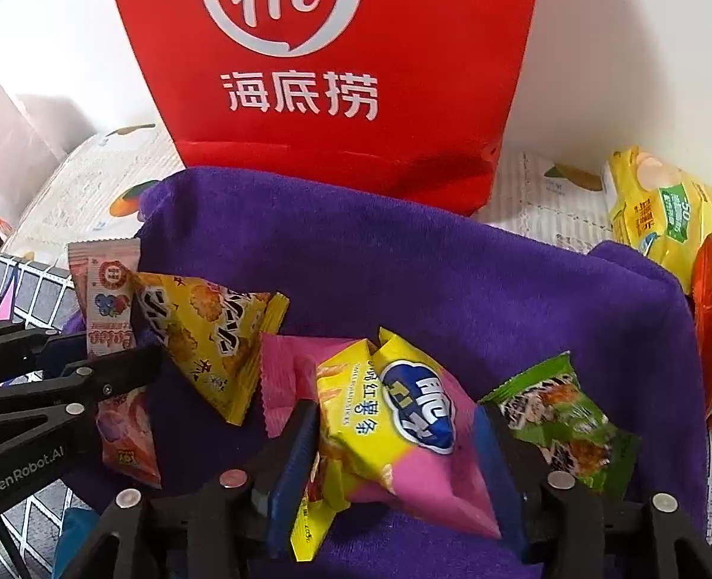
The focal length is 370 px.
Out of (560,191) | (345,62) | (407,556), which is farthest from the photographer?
(560,191)

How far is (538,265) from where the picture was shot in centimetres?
17.7

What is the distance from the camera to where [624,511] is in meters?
0.056

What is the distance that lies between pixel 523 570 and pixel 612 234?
0.764 ft

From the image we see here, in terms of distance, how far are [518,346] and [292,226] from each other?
143mm

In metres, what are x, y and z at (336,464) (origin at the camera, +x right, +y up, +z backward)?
(-0.007, -0.053, -0.103)

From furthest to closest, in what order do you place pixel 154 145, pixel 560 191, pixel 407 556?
pixel 154 145 > pixel 560 191 > pixel 407 556

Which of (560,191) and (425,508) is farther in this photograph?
(560,191)

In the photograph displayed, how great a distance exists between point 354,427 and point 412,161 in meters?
0.146

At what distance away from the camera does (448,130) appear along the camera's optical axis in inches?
6.64

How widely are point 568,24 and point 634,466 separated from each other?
11.26 inches

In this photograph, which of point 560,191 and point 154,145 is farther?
point 154,145

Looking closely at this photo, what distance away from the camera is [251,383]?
0.563ft

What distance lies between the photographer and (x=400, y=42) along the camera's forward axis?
134 millimetres

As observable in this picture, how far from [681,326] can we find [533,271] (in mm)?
92

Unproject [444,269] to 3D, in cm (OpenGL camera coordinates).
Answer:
(4.7, 1.1, -19.4)

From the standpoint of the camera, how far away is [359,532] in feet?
0.449

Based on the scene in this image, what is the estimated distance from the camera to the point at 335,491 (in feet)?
0.338

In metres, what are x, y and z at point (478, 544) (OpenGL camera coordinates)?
(0.052, -0.113, -0.128)

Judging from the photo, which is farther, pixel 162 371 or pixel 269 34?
pixel 162 371

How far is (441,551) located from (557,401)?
3.32 inches

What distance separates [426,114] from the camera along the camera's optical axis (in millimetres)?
164

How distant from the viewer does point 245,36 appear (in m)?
0.148
